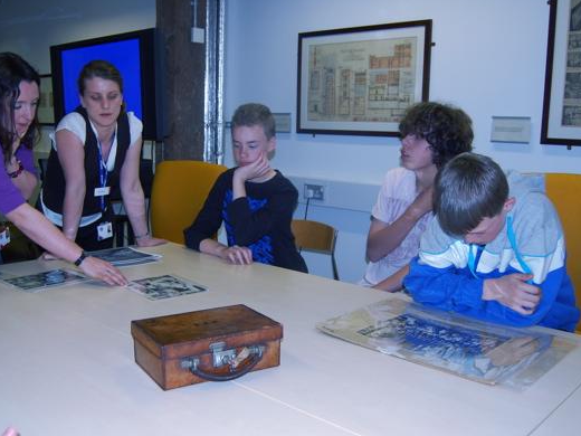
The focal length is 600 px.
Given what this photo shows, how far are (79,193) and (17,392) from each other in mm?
1319

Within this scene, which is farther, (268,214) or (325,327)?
(268,214)

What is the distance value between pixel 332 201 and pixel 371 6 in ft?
3.54

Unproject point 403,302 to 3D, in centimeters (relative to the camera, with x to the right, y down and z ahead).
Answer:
(31, 23, 165)

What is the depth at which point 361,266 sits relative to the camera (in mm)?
3444

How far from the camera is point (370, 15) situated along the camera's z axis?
3240 millimetres

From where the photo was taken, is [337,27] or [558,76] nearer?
[558,76]

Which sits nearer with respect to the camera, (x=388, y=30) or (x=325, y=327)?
(x=325, y=327)

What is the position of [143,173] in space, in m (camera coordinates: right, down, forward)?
(-0.94, -0.28, 3.78)

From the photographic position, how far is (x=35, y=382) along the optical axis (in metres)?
1.11

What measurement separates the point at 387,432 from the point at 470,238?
2.08ft

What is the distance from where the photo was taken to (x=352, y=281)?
3473 mm

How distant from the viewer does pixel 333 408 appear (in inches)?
41.5

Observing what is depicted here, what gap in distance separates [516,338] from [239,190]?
3.66ft

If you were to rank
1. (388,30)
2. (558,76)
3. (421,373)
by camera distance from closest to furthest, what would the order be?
1. (421,373)
2. (558,76)
3. (388,30)

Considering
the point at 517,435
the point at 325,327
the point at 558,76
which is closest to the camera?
the point at 517,435

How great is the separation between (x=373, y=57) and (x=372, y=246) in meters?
1.35

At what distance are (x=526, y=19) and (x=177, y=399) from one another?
7.89 feet

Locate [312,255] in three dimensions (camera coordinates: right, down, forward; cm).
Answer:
(13, 23, 370)

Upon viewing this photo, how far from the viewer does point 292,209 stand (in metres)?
2.23

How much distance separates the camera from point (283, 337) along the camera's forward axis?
1329mm

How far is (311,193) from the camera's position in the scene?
11.5 ft

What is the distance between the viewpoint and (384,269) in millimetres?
2352
